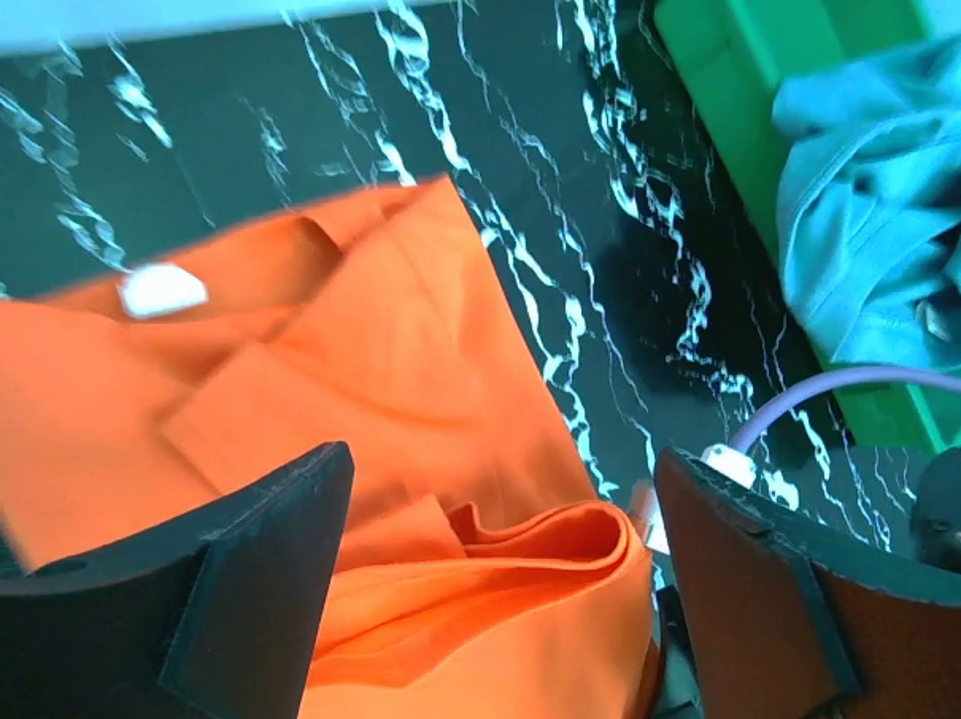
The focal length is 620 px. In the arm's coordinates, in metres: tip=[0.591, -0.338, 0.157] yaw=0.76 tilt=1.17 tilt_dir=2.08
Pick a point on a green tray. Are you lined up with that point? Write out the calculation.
Green tray: pixel (733, 48)
Going straight down, the gripper lands at: (342, 496)
Offset right in the picture ≈ 0.200 m
Offset up in the picture ≈ 0.275 m
Picture right, in the arm's axes = (cos(yaw), sin(yaw)) = (cos(0.76), sin(0.76)) = (0.725, 0.689)
Picture up, in the arm's axes = (-sin(yaw), cos(yaw)) = (-0.689, 0.725)
Move = offset right * picture right + offset up * picture up = 0.200 * (0.725, 0.689) + 0.275 * (-0.689, 0.725) = (-0.044, 0.337) m
Target = tip + move = (0.591, -0.338) + (-0.044, 0.337) = (0.547, -0.001) m
Distance to move = sqrt((-0.044)^2 + 0.337^2) = 0.340 m
Lined up (within 0.02 m)? 0.340 >= 0.02, so no
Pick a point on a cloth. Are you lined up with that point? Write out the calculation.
Cloth: pixel (485, 635)
Going straight down, the gripper lands at: (342, 496)
Offset right in the picture ≈ 0.054 m
Offset up in the picture ≈ -0.055 m
Picture right, in the arm's axes = (cos(yaw), sin(yaw)) = (cos(0.76), sin(0.76)) = (0.725, 0.689)
Picture up, in the arm's axes = (-sin(yaw), cos(yaw)) = (-0.689, 0.725)
Move = offset right * picture right + offset up * picture up = 0.054 * (0.725, 0.689) + (-0.055) * (-0.689, 0.725) = (0.077, -0.003) m
Target = tip + move = (0.591, -0.338) + (0.077, -0.003) = (0.668, -0.341) m
Distance to move = sqrt(0.077^2 + (-0.003)^2) = 0.077 m
Lined up (within 0.02 m)? 0.077 >= 0.02, so no
